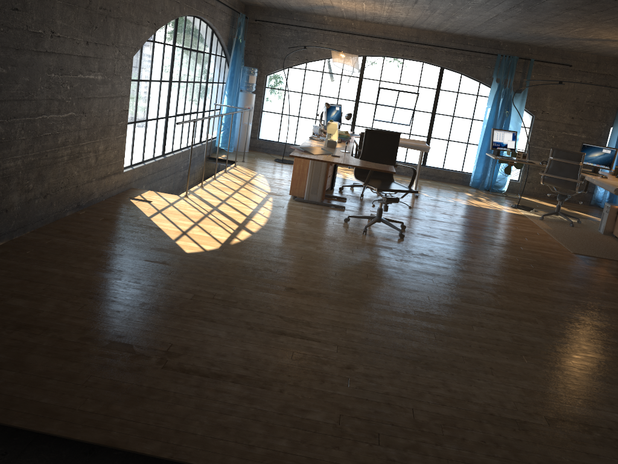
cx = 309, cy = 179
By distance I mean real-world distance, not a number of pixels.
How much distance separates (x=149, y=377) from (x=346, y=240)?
9.27 feet

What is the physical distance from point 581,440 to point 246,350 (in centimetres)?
164

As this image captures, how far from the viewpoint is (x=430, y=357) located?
3000 millimetres

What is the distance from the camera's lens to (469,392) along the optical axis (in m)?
2.71

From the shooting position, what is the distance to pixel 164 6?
5.81 metres

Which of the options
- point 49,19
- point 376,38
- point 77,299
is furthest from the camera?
point 376,38

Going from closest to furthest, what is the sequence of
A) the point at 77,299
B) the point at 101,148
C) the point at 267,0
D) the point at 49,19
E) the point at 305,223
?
the point at 77,299
the point at 49,19
the point at 101,148
the point at 305,223
the point at 267,0

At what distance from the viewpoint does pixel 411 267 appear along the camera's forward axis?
14.8ft

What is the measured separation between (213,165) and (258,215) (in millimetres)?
3161

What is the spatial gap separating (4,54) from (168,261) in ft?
5.66

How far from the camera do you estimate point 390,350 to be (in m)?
3.02

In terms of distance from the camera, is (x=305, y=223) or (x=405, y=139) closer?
(x=305, y=223)

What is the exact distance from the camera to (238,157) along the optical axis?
8.71 metres

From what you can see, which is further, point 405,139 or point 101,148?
point 405,139

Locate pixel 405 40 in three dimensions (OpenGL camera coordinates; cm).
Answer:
(166, 239, -913)

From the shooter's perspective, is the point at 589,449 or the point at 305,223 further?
the point at 305,223

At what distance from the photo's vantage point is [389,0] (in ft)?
21.6

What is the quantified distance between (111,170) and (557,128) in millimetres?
7364

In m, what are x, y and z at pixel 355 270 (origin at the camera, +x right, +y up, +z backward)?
(0.37, -0.72, -4.24)

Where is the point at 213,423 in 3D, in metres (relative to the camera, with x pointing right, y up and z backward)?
(-0.39, -0.99, -2.18)

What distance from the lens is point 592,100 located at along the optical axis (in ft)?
29.5

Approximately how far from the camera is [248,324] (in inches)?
121

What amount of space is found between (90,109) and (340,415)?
3441 millimetres
